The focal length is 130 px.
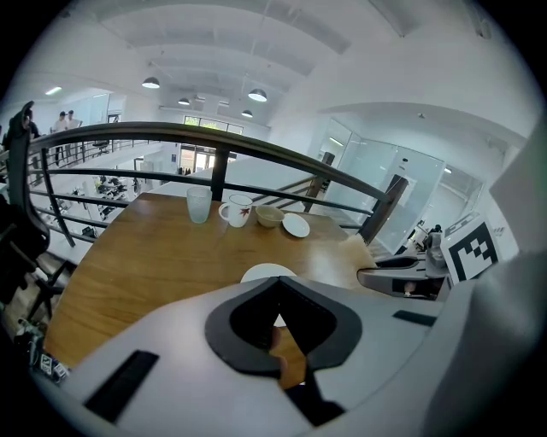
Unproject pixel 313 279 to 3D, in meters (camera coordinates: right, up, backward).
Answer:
(0.104, -0.175, -0.334)

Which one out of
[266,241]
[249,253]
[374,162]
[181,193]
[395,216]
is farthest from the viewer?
[374,162]

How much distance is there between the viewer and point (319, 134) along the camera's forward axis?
2.751m

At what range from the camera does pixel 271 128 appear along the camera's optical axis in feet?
14.351

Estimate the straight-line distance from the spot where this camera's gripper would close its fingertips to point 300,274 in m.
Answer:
0.259

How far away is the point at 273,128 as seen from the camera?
13.804 ft

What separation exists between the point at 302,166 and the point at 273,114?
5016 mm

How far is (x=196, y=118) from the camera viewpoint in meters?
3.476

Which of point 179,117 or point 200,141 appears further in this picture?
point 179,117

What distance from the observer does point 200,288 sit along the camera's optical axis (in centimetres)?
22.0

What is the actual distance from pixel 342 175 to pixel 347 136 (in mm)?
3831

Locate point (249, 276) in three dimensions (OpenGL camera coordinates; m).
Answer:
(-0.060, -0.136, -0.273)

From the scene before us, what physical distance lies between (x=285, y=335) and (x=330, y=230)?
0.535 meters

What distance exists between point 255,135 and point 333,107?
3482 mm

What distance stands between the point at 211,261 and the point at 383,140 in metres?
4.697

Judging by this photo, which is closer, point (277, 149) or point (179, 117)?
point (277, 149)

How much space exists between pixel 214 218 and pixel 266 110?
5313mm

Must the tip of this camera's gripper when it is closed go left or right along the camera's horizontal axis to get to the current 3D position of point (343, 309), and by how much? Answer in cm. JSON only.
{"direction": "right", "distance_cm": 2.6}

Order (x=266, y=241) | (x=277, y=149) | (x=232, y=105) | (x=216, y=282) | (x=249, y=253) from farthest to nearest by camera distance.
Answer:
(x=232, y=105)
(x=277, y=149)
(x=266, y=241)
(x=249, y=253)
(x=216, y=282)

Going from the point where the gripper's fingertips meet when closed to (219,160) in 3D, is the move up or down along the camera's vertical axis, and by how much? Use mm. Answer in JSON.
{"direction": "up", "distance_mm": 294}

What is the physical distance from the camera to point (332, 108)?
187.4 cm

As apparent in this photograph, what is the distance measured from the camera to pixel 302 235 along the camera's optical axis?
48.5 centimetres

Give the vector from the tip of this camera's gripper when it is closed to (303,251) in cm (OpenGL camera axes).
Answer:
(8.7, -6.4, -31.7)

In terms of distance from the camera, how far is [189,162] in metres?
3.775

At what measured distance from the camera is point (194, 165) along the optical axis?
388.7cm

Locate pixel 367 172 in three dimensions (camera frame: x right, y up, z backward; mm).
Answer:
(2707, 1321, -3263)

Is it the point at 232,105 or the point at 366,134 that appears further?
the point at 232,105
